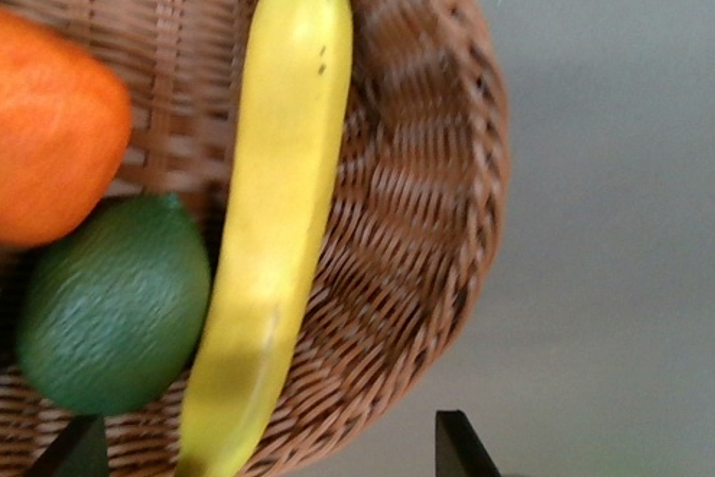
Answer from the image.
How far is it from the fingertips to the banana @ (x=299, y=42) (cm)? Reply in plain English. Distance from the claw tips to the banana @ (x=299, y=42) is estimated at 11.7 cm.
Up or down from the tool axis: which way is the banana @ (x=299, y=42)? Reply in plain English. In gripper coordinates, pointing straight at the banana @ (x=299, y=42) requires the gripper to move up.
